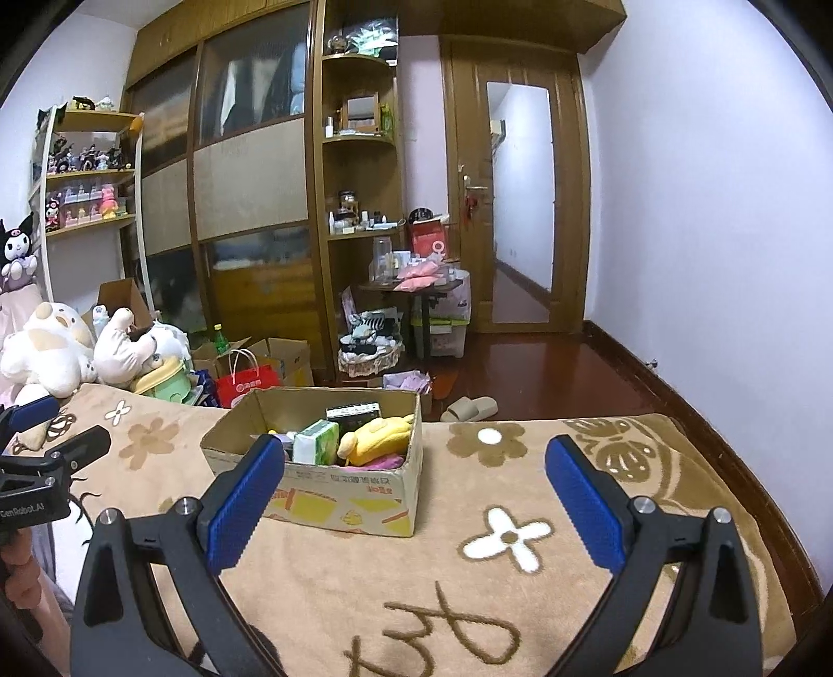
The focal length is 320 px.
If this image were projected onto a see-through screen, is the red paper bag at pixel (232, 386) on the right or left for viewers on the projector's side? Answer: left
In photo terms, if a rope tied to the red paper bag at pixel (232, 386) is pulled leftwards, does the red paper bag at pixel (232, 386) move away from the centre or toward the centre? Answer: away from the centre
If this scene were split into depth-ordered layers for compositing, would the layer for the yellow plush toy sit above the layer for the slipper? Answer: yes
